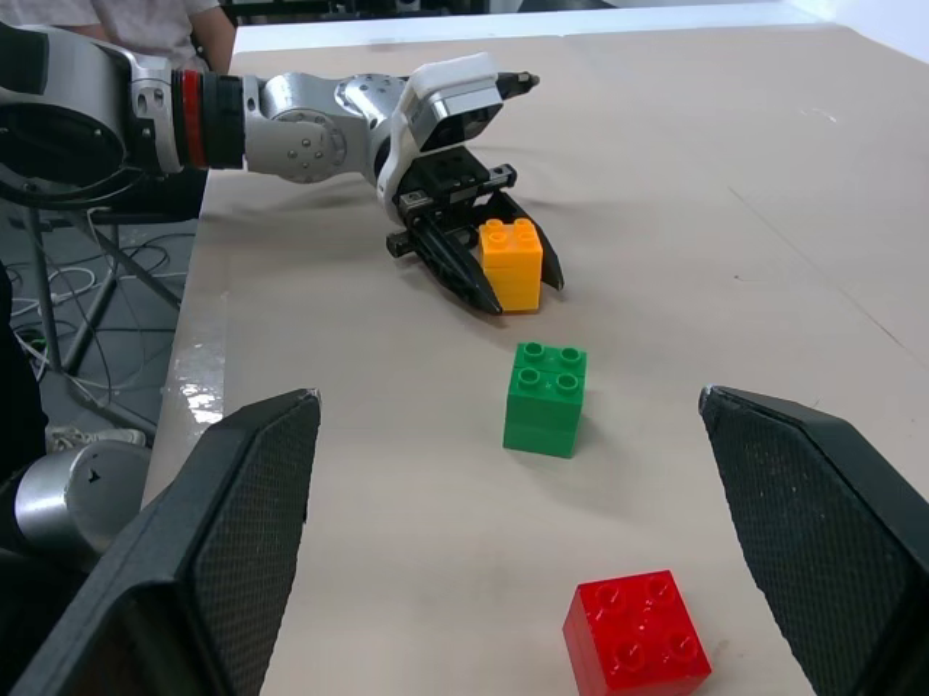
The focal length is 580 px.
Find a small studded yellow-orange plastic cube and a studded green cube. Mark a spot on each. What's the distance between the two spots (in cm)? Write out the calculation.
Small studded yellow-orange plastic cube: at (511, 250), depth ≈ 29.5 cm
Studded green cube: at (546, 380), depth ≈ 23.4 cm
Gap in the image plane ≈ 6.4 cm
Depth gap = 29.5 − 23.4 = 6.1 cm
Straight-line distance = √(gap in the image plane² + depth gap²) = √(6.4² + 6.1²) = 8.8 cm
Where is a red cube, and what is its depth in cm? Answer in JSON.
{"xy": [630, 637], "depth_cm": 16.2}
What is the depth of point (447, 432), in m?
0.260
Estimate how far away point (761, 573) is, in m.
0.083
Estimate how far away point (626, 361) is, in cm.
29.2
